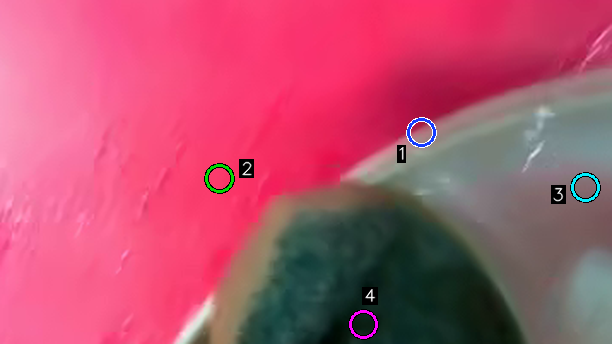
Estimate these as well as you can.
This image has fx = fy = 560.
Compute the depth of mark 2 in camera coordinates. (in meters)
0.094 meters
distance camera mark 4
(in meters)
0.082 meters
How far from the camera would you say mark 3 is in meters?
0.093 meters
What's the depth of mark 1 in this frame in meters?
0.096 meters
